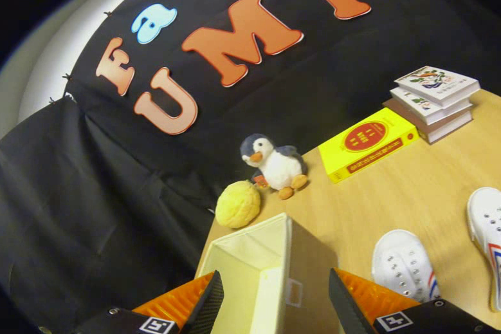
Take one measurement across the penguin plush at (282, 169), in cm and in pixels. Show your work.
Physical size ≈ 21.7 cm
Opposite edges: (242, 143), (305, 184)
Apparent size = √((305 − 242)² + (184 − 143)²) = 75 px
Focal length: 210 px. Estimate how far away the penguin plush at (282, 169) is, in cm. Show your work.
Distance = focal length × physical size ÷ apparent size = 210 × 21.7 ÷ 75 = 60.8 cm
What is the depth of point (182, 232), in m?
1.03
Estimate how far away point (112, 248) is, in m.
0.73
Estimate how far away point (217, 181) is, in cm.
102.6
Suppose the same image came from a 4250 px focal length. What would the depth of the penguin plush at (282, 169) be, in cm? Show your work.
Distance = focal length × physical size ÷ apparent size = 4250 × 21.7 ÷ 75 = 1229.7 cm
